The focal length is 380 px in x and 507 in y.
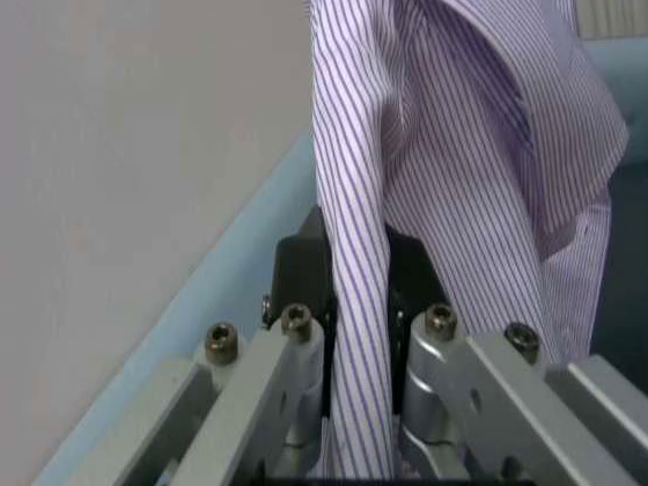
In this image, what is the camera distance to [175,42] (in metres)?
0.627

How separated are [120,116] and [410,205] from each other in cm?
54.4

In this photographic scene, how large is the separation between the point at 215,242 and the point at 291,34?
15.47 inches

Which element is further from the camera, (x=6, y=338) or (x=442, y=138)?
(x=6, y=338)

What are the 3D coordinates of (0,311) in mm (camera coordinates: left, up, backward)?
(400, -64, -440)

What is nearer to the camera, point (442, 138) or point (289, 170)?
point (442, 138)

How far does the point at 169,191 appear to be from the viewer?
0.592 m

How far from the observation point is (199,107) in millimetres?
644

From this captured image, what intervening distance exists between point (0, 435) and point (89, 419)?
0.093 meters

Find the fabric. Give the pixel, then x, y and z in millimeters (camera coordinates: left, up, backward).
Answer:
[461, 131], at (-58, 36, -162)

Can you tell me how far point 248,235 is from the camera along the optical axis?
66.7 centimetres

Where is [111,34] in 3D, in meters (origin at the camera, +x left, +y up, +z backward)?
(0.331, 0.244, -0.561)

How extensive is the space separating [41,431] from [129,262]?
0.192 m

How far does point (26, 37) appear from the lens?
1.597 ft

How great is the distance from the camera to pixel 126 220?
1.790ft

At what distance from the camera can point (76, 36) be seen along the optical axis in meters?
0.529

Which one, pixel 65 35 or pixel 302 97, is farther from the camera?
pixel 302 97

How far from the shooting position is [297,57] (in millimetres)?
803
